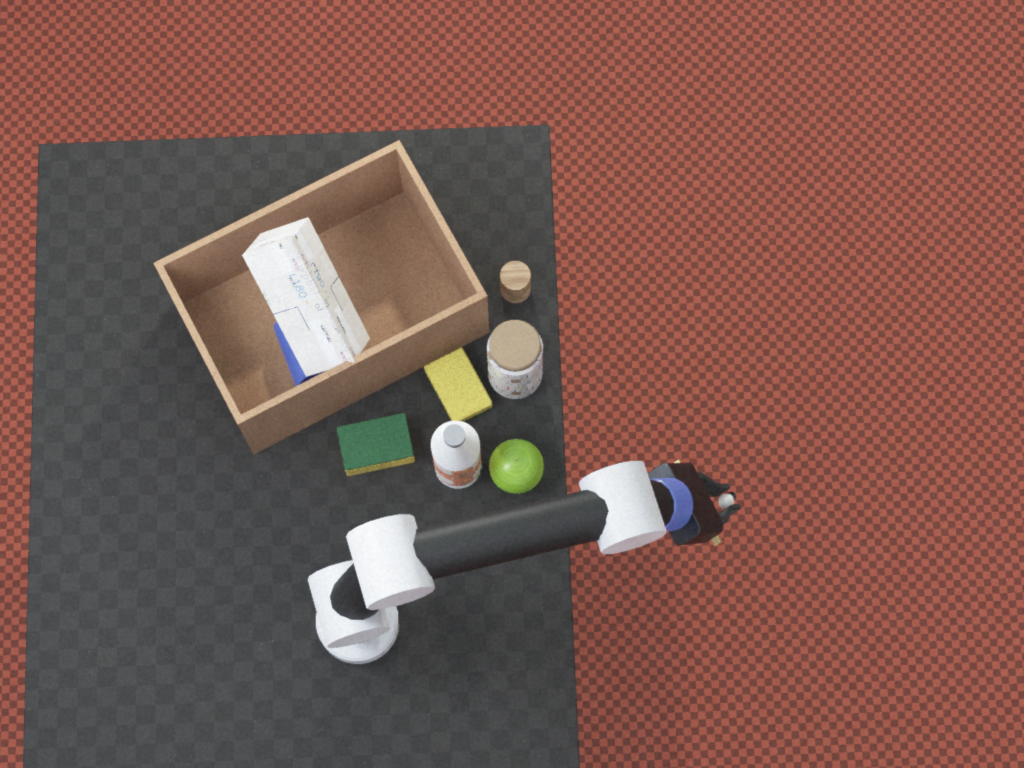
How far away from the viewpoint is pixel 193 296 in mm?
2971

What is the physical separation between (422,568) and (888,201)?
1.764 meters

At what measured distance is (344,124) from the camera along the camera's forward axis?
398.5cm

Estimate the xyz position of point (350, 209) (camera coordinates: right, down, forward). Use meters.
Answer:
(-0.234, -0.253, 2.975)

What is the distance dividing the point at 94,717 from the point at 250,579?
282mm

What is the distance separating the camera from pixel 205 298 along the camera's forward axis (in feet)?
9.763

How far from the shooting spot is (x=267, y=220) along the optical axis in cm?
285.6

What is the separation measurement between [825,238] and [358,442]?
1.367 metres

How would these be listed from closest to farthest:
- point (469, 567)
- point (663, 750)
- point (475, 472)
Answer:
point (469, 567) → point (475, 472) → point (663, 750)

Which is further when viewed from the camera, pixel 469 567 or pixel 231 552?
pixel 231 552

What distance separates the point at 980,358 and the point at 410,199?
4.473 feet

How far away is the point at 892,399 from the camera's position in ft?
12.565

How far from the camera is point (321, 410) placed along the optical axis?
2889mm

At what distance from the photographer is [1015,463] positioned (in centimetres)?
379.5

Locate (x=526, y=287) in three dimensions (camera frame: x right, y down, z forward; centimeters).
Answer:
(2.1, -13.8, 292.7)

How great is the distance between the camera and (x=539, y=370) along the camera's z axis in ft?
9.387

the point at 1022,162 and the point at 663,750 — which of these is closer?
the point at 663,750

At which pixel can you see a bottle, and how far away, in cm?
(456, 454), 276.2 cm

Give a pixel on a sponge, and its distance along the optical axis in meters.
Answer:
(375, 444), 2.877 meters
